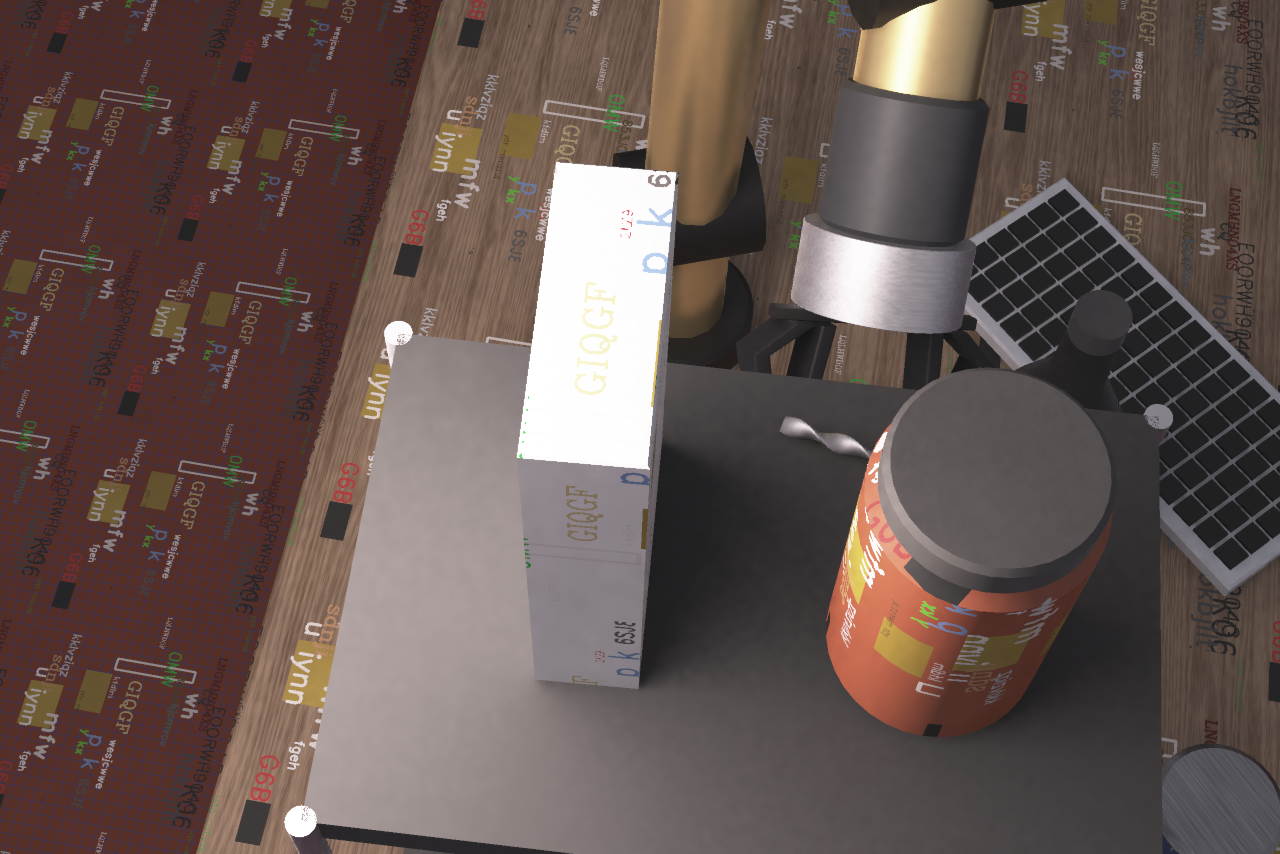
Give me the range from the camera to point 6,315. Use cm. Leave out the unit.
225

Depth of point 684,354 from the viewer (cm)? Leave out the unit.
131

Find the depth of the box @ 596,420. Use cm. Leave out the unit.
52

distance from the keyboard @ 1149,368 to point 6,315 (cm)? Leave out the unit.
141

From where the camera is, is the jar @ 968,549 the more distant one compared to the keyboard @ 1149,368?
no

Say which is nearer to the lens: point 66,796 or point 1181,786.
point 1181,786

